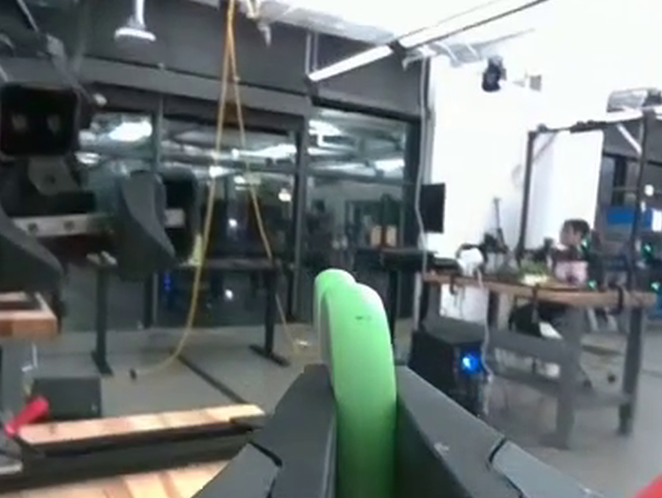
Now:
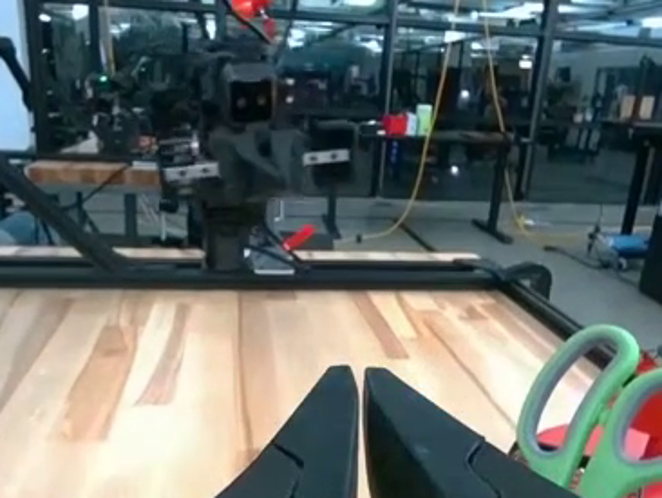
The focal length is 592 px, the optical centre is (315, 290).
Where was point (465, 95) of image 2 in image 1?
[233, 224]
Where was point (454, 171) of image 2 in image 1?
[229, 296]
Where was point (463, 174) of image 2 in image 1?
[237, 299]
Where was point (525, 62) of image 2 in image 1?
[284, 195]
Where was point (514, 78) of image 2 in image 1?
[276, 209]
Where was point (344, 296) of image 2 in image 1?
[93, 489]
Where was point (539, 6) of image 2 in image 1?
[292, 148]
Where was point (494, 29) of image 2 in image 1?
[255, 166]
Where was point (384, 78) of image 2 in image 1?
hidden
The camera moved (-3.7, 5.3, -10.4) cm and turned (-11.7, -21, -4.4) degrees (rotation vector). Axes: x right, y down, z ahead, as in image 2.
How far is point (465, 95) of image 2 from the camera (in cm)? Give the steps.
Same point in image 1: (233, 224)
Lens distortion: small
With the camera's turn undone = (233, 224) rotated by (11.7, 21, 4.4) degrees = (466, 95)
Disparity in x = 466 - 465 = 1 px, too small to triangulate
Estimated depth ~ 448.3 cm
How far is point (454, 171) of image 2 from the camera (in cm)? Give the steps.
Same point in image 1: (229, 296)
Lens distortion: small
With the camera's turn undone = (229, 296) rotated by (11.7, 21, 4.4) degrees = (454, 173)
Disparity in y = 173 - 171 = 2 px, too small to triangulate
Estimated depth ~ 468.2 cm
